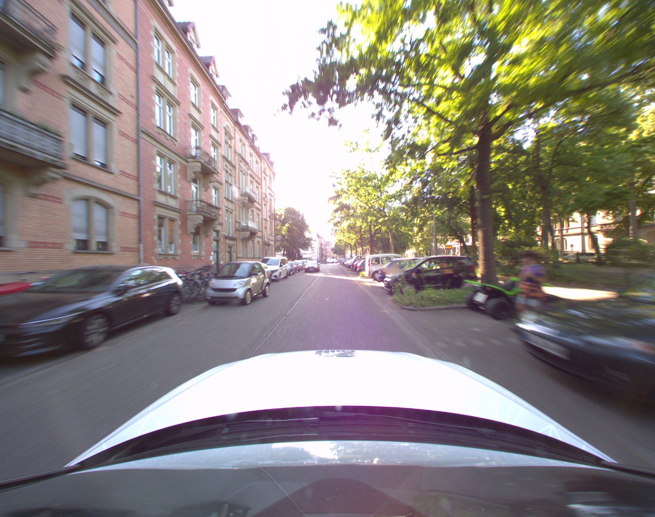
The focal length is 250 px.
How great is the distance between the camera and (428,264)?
383 inches

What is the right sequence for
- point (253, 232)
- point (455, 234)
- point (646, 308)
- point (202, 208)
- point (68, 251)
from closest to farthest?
point (646, 308), point (68, 251), point (202, 208), point (455, 234), point (253, 232)

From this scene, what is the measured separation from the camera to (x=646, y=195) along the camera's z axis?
2603cm

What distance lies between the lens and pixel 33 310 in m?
4.01

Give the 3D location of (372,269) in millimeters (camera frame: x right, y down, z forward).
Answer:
(2878, 892, 17506)

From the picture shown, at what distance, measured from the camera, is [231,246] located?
2427cm

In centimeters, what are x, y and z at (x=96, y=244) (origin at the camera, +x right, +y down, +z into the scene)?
(-1001, -52, 1042)

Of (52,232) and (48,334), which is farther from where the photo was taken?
(52,232)

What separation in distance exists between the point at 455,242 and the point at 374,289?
16468mm

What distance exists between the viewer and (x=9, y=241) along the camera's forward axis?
7.65 metres

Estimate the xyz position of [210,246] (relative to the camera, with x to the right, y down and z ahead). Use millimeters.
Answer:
(-9902, -880, 20015)

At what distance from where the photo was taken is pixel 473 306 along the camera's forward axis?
6.55 meters

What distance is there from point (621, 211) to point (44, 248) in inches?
1736

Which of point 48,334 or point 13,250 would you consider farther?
point 13,250

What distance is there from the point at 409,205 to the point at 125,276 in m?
16.0

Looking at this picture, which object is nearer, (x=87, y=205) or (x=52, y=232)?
(x=52, y=232)

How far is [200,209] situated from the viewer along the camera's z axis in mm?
16791

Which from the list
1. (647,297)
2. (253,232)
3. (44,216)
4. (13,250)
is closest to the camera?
(647,297)

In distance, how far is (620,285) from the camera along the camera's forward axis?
3.51 metres

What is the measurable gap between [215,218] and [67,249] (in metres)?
9.94

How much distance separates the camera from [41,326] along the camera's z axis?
390 centimetres

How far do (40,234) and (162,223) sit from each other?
21.2 ft

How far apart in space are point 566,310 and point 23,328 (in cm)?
763
